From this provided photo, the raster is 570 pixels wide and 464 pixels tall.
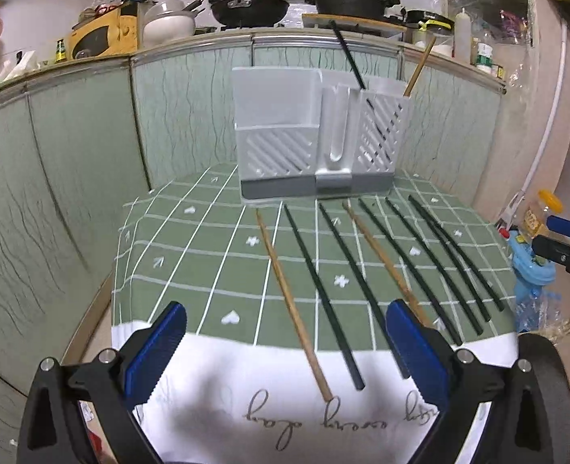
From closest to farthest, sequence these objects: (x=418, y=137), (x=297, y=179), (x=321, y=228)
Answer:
(x=321, y=228)
(x=297, y=179)
(x=418, y=137)

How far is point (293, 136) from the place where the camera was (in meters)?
0.290

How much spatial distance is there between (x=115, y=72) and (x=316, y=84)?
0.751m

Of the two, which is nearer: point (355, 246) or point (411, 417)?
point (411, 417)

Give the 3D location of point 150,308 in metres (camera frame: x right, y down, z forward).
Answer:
(-0.124, 0.070, 0.197)

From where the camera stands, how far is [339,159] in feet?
1.068

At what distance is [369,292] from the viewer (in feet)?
0.721

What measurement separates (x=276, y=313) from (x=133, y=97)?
90.1 centimetres

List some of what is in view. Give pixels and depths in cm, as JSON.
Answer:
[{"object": "black chopstick", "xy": [349, 59], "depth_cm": 23.6}, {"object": "tablecloth", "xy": [188, 251], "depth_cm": 26.0}, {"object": "green cabinet doors", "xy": [83, 150], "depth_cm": 51.0}, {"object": "wooden chopstick", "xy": [419, 65], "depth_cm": 24.4}]

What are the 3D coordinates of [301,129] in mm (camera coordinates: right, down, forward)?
(21, -125, 286)

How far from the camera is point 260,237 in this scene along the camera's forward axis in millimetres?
282

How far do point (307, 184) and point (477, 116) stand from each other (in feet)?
2.519

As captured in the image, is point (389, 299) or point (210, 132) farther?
point (210, 132)

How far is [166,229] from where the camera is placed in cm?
28.6

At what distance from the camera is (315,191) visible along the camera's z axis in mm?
345

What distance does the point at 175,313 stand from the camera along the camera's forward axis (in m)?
0.100

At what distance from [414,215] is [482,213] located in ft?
2.370

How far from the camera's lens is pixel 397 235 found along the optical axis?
0.959 ft
